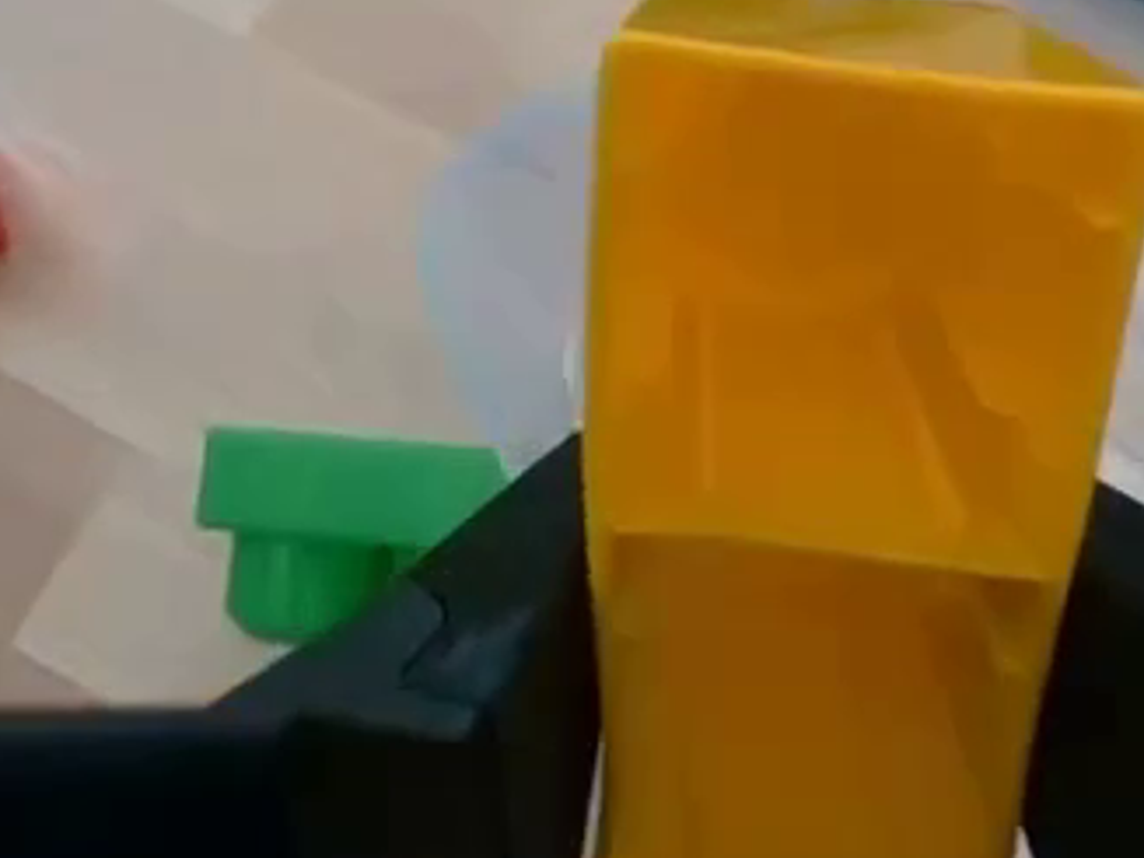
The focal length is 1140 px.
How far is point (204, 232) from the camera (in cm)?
25.8
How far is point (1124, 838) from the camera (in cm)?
7.2
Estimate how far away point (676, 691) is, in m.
0.078
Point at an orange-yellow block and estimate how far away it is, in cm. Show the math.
Location: (851, 436)
Opposite edges: (585, 428), (1093, 479)
Size in the image = sqrt((1093 - 585)^2 + (479 - 428)^2) = 511 px
Physical size: about 3.2 cm
Distance = focal length * physical size / size in the image = 1140 * 3.2 / 511 = 7.1 cm
